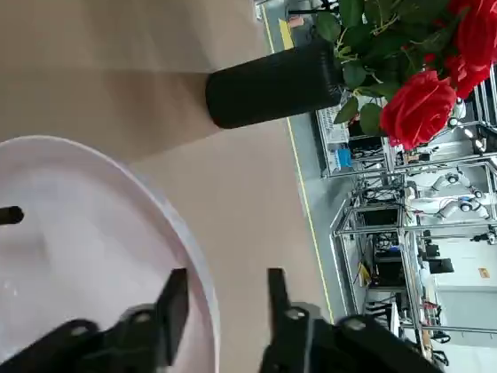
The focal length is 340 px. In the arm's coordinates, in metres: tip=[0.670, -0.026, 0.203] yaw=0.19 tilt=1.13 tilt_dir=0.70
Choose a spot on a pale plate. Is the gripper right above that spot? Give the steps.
Pale plate: pixel (93, 250)
Where the gripper would land: (139, 282)
Offset right in the image ≈ -0.011 m
Offset up in the image ≈ 0.016 m
Image right, in the arm's axes = (cos(yaw), sin(yaw)) = (cos(0.19), sin(0.19)) = (0.982, 0.189)
Image up, in the arm's axes = (-sin(yaw), cos(yaw)) = (-0.189, 0.982)
Move = offset right × image right + offset up × image up = -0.011 × (0.982, 0.189) + 0.016 × (-0.189, 0.982) = (-0.014, 0.014) m
New position = tip + move = (0.670, -0.026) + (-0.014, 0.014) = (0.656, -0.012) m
Length of the move = √((-0.014)² + 0.014²) = 0.01980 m
Lined up (within 0.02 m)? 0.01980 < 0.02, so yes
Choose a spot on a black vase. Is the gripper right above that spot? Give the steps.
Black vase: pixel (298, 80)
Where the gripper would land: (139, 282)
Offset right in the image ≈ 0.241 m
Offset up in the image ≈ 0.255 m
Image right, in the arm's axes = (cos(yaw), sin(yaw)) = (cos(0.19), sin(0.19)) = (0.982, 0.189)
Image up, in the arm's axes = (-sin(yaw), cos(yaw)) = (-0.189, 0.982)
Move = offset right × image right + offset up × image up = 0.241 × (0.982, 0.189) + 0.255 × (-0.189, 0.982) = (0.188, 0.296) m
New position = tip + move = (0.670, -0.026) + (0.188, 0.296) = (0.858, 0.270) m
Length of the move = √(0.188² + 0.296²) = 0.351 m
Lined up (within 0.02 m)? 0.351 ≥ 0.02, so no
